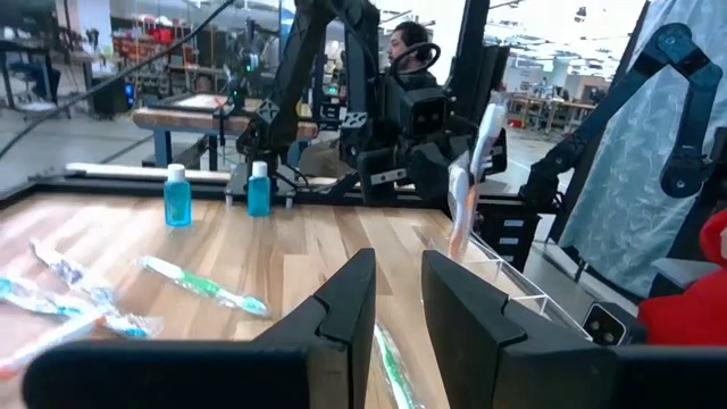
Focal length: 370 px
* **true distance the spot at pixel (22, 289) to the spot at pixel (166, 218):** 21 cm.
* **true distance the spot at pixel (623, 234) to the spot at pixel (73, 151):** 434 cm.
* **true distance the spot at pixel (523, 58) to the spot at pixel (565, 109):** 74 cm.
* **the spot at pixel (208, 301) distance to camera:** 40 cm.
